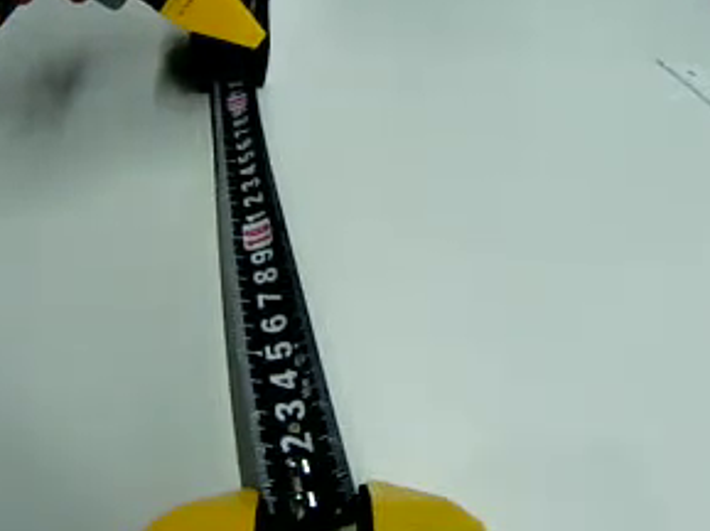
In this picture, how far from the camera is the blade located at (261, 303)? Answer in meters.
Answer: Maybe 0.161 meters.
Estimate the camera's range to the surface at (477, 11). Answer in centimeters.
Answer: That's 40.1 centimeters.
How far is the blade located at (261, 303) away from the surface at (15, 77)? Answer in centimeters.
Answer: Straight line: 27.6 centimeters.
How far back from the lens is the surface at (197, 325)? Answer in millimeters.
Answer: Its depth is about 169 millimeters.
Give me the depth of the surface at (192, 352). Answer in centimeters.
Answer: 16.2 centimeters, roughly.
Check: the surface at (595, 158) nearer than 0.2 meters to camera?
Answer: no
